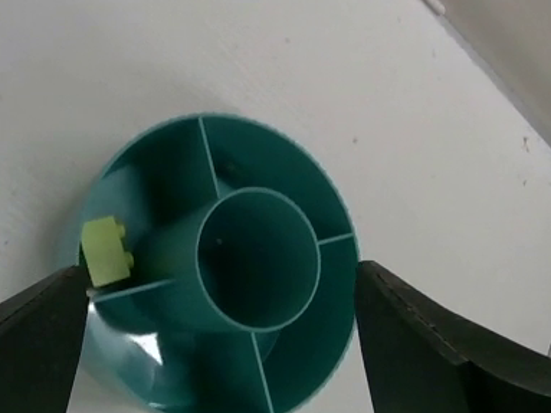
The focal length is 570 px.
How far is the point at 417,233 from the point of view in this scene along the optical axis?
0.47 metres

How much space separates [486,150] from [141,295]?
1.223ft

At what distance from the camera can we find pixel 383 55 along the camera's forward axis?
1.594 ft

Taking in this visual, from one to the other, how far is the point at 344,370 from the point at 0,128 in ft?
0.90

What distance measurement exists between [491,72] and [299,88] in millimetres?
234

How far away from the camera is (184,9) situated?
0.39m

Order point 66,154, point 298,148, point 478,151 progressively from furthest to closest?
point 478,151 → point 66,154 → point 298,148

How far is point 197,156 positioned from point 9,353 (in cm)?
18.8

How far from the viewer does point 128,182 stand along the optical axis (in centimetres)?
31.8

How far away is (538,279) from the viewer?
53.3cm

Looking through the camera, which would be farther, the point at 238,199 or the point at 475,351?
the point at 238,199

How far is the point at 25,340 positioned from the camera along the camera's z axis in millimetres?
103

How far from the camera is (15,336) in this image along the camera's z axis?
98 mm

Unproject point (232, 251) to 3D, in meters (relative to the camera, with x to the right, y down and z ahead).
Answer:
(-0.024, 0.025, 0.313)

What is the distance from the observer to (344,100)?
0.45 meters

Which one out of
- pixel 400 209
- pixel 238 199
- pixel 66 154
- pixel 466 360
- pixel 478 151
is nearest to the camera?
pixel 466 360

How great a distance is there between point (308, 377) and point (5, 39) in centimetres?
25.8

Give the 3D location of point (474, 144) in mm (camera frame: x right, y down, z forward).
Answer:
(179, -56, 524)

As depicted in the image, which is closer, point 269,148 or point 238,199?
point 238,199

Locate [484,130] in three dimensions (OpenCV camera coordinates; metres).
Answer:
(0.192, -0.071, 0.536)

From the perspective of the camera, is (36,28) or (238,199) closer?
(238,199)

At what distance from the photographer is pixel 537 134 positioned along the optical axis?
1.898 ft

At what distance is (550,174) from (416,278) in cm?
22.0
